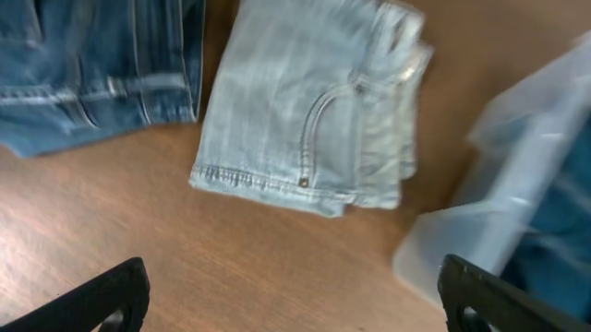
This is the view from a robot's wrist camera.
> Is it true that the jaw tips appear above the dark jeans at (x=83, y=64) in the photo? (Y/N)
N
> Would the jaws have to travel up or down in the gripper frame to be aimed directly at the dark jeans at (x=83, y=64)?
Up
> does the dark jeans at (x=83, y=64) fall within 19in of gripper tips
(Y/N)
Y
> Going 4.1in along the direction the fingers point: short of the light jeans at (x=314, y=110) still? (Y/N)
Y
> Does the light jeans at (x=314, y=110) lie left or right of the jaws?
Right
